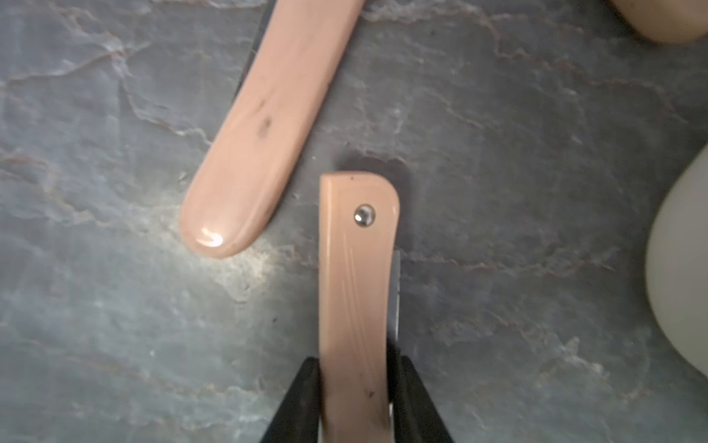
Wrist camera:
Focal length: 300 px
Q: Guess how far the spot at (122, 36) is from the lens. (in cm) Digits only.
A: 7.9
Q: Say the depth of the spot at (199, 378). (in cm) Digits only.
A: 10.2
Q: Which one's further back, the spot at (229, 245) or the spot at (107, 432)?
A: spot at (107, 432)
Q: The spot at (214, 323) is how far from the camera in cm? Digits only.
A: 9.8
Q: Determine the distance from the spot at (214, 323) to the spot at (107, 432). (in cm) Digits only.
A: 5.5
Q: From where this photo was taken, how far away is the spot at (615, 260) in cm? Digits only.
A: 9.9
